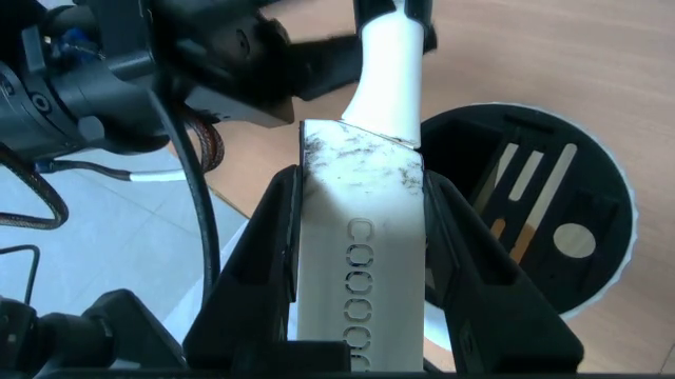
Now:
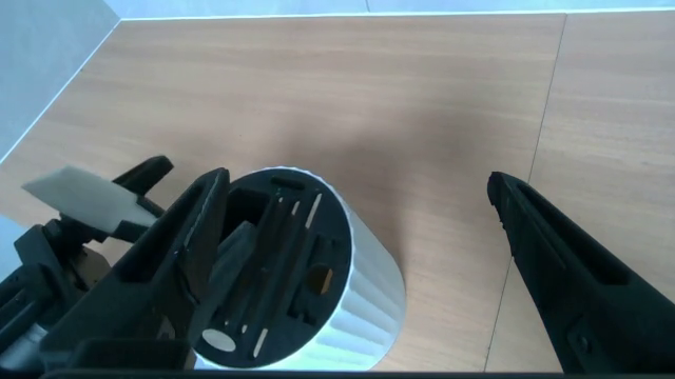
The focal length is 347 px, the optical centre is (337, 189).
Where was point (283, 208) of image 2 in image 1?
[527, 151]
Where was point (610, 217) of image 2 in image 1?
out of view
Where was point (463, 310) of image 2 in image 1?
[637, 320]
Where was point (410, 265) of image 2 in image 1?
hidden
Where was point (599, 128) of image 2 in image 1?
out of view
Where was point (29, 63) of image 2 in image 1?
out of view
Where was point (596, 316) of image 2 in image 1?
on the gripper
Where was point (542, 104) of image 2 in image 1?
out of view
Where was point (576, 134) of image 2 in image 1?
out of view
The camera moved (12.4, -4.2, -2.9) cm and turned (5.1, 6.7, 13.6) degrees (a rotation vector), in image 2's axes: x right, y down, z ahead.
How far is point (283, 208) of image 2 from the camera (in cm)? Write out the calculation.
In image 1: (527, 151)
Lens distortion: small
With the camera's turn undone = (527, 151) rotated by (-5.1, -6.7, -13.6) degrees = (466, 147)
Shift in x = 466 - 283 = 183 px
Pixels from centre = 466 - 337 = 129 px
Depth = (focal length * move right - pixels from centre * move ahead) / shift = (347 * 12.4 - 129 * (-2.9)) / 183 = (4302.8 - (-374.1)) / 183 = 4676.9 / 183 = 25.6 cm
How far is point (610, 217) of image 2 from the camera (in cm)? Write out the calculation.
In image 1: out of view, so can't triangulate
Estimated depth ~ 36.0 cm
